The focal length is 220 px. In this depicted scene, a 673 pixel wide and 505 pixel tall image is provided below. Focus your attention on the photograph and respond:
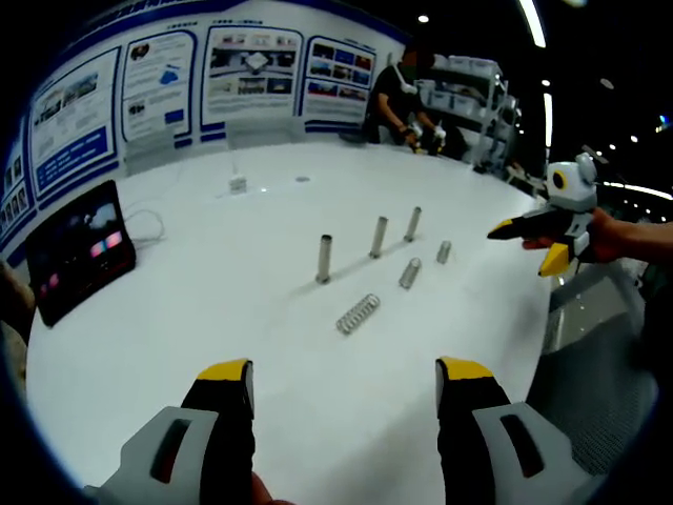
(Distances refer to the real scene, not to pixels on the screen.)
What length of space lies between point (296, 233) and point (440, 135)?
149.5 centimetres

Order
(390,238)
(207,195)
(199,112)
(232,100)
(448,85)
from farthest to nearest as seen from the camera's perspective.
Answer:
(448,85)
(232,100)
(199,112)
(207,195)
(390,238)

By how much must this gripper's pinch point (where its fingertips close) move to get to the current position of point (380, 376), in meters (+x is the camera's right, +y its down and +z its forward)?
(0.029, 0.040, 0.052)

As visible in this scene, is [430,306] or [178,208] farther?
[178,208]

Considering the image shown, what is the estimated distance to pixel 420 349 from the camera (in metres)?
0.191

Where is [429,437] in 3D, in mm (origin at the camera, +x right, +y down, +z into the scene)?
(69, 139, 122)

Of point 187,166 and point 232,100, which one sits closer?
point 187,166

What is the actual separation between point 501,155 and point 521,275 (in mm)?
3618

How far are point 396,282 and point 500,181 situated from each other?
154.3cm

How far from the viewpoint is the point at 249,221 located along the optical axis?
343 mm

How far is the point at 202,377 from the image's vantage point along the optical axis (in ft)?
0.254

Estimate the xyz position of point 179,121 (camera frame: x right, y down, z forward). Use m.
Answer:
(-1.366, -1.156, 1.244)

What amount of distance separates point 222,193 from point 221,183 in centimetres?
7.5

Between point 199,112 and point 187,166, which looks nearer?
point 187,166

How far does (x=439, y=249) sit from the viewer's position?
34.1 cm

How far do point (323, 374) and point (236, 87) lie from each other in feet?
7.236

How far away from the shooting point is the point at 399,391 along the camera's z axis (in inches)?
6.15

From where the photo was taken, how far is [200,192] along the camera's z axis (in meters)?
0.433

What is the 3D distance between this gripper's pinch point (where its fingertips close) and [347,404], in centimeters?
6.1

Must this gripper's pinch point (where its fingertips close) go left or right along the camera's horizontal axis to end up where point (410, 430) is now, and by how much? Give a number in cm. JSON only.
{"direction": "right", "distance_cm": 5.0}

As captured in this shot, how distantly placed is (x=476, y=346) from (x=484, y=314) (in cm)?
5.8

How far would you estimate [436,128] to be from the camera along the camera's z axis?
50.97 inches

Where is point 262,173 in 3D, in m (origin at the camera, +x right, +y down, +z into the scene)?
(-0.219, -0.237, 0.563)

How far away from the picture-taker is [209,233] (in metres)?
0.305

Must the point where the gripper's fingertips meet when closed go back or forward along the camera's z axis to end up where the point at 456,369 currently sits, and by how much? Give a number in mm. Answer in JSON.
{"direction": "back", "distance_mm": 30}

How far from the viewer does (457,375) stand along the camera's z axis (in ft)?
0.267

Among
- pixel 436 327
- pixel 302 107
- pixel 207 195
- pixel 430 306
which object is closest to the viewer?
pixel 436 327
